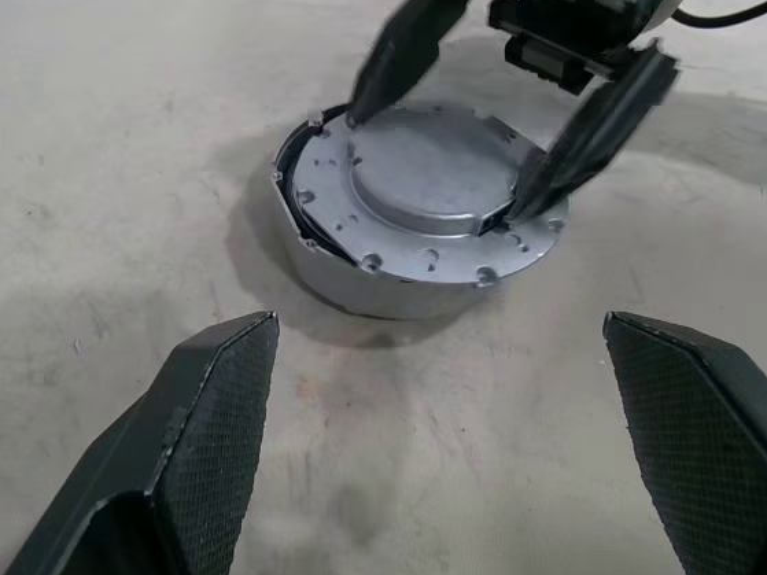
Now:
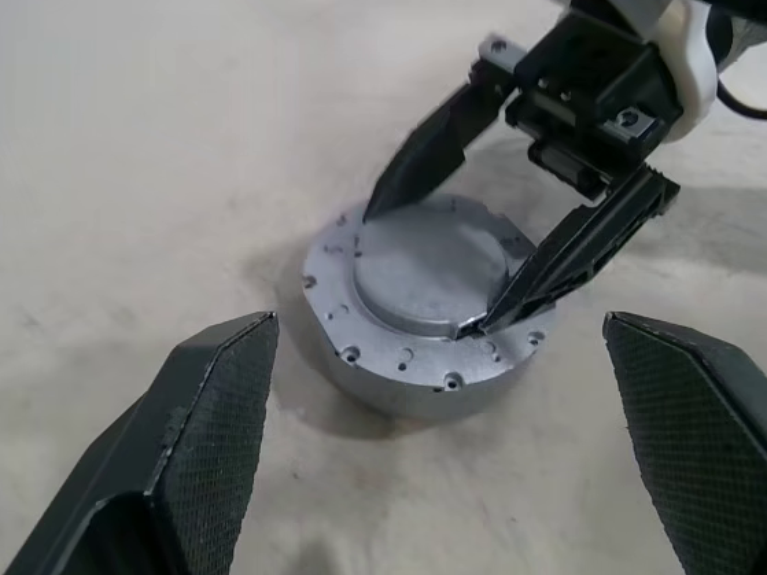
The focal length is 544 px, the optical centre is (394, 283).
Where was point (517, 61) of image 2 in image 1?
out of view
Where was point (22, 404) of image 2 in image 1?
out of view
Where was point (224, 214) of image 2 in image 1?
[159, 117]
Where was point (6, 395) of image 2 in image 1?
out of view
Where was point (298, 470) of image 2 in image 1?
hidden
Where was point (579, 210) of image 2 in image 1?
moved
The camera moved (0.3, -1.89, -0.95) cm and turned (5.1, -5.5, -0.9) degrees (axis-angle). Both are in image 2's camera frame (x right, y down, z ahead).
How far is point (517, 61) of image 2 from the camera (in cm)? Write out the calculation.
Same point in image 1: out of view, so can't triangulate
Depth: about 19.0 cm
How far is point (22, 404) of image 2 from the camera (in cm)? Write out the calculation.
Same point in image 1: out of view, so can't triangulate
Depth: about 18.6 cm
